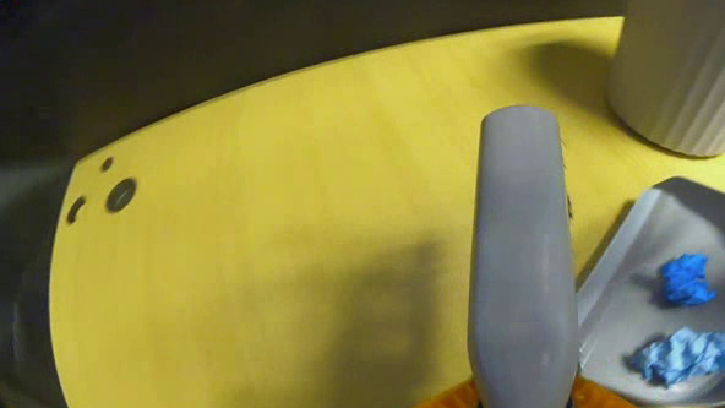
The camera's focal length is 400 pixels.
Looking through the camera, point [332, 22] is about 17.0 in away.
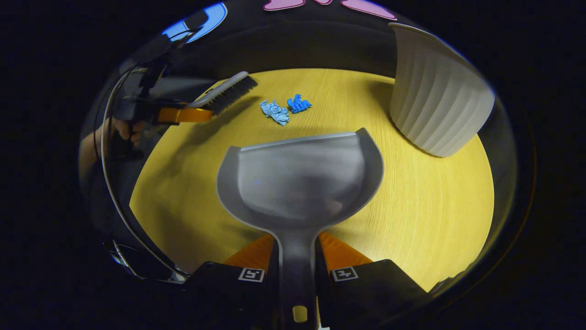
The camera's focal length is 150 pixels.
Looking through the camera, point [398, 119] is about 7.9 in away.
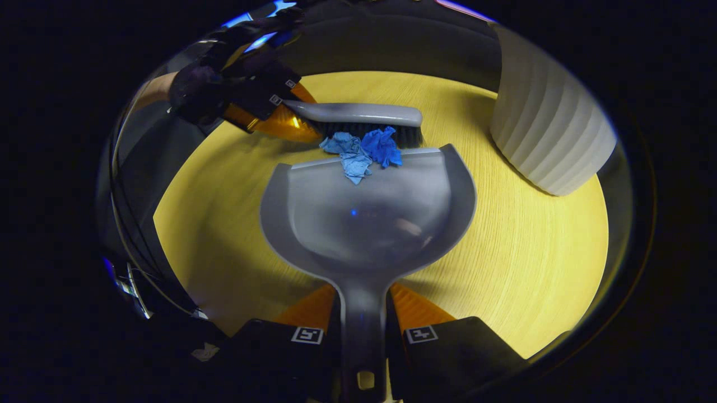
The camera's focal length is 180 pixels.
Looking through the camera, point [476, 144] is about 7.8 in away.
